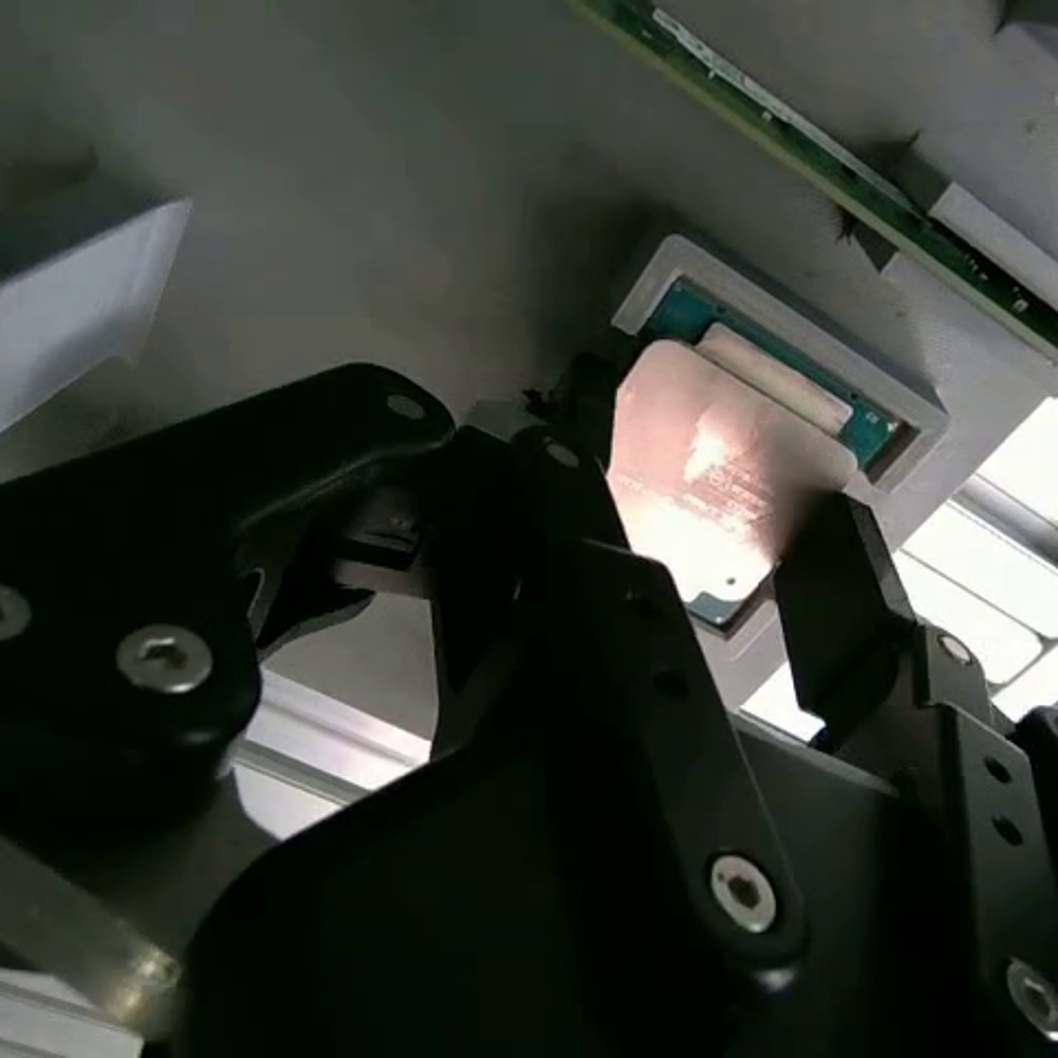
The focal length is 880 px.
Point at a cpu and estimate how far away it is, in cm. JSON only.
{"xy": [717, 472], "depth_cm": 14.6}
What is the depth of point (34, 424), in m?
0.166
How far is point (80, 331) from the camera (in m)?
0.134
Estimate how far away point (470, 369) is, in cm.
15.6
